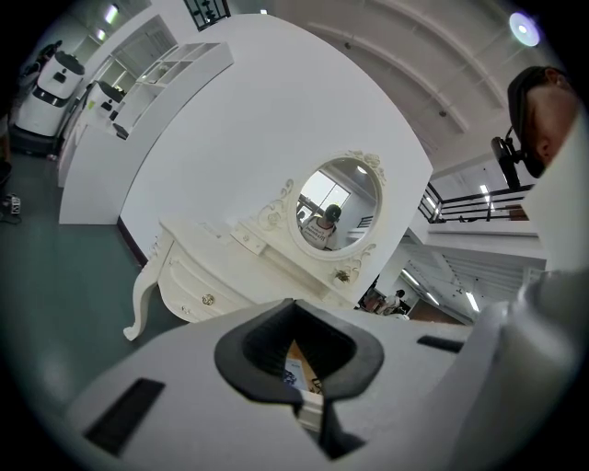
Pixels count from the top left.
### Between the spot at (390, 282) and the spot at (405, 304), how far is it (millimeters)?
1809 millimeters

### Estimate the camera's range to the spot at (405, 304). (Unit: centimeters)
420.3 centimeters

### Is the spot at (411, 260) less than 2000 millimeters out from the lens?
No

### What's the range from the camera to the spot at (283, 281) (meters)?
0.580 meters

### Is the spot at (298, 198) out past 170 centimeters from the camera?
No

